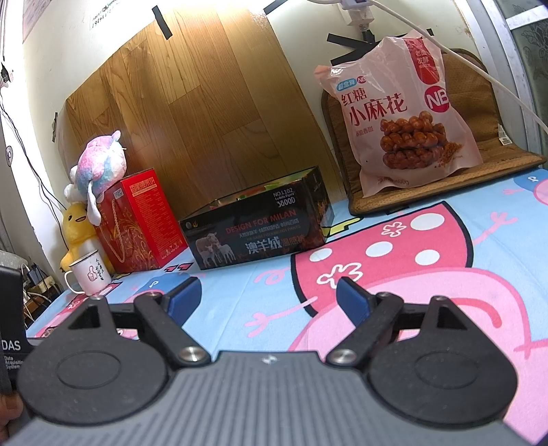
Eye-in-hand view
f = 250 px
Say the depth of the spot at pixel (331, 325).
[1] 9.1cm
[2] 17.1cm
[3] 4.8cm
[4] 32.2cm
2
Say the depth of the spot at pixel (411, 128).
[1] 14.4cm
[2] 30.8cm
2
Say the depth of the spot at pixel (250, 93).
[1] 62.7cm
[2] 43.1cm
2
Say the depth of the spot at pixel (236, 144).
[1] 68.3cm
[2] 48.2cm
2
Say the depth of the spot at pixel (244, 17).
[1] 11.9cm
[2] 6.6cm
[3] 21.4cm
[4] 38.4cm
4
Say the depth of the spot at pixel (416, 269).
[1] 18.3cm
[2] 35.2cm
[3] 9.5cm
1
